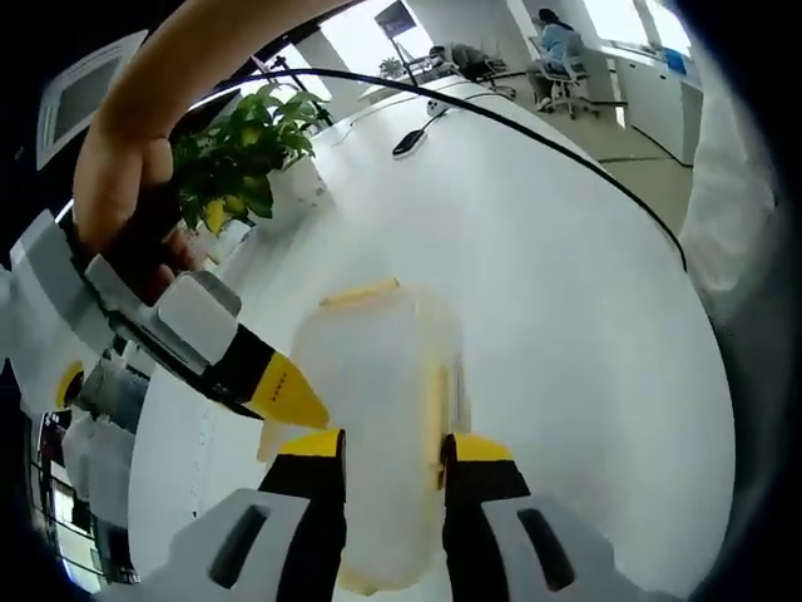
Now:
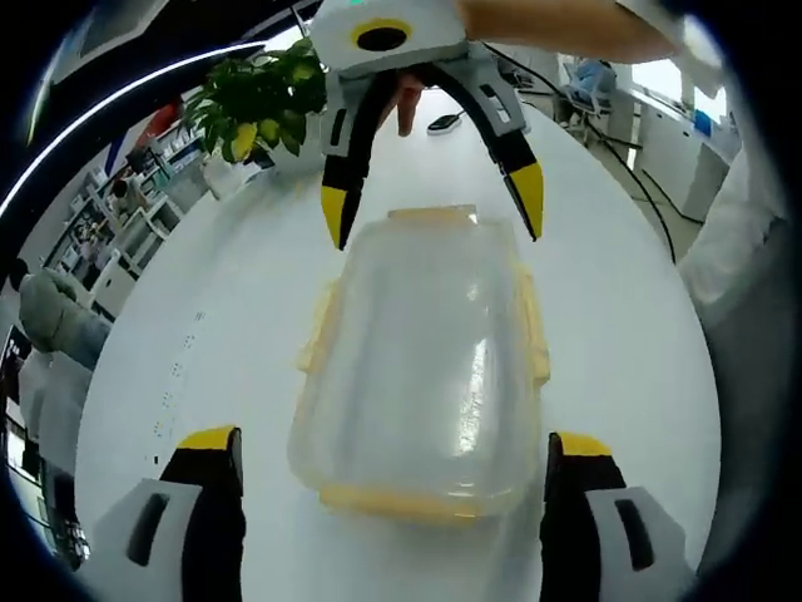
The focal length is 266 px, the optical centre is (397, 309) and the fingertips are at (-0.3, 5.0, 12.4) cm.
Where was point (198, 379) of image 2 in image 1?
[219, 447]
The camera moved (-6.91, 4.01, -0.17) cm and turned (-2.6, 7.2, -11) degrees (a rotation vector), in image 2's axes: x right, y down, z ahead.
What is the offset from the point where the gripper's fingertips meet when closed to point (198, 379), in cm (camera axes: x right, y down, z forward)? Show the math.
Same point in image 1: (219, 447)
Lens distortion: too large to triangulate
Depth by eye: about 23.4 cm
Right of the camera: about -22.9 cm
Down from the camera: about 8.0 cm
Offset = (right, down, depth) - fingertips = (-22.9, 8.0, 23.4) - (-0.3, 5.0, 12.4) = (-22.6, 3.0, 11.0) cm
Between the fingers? no
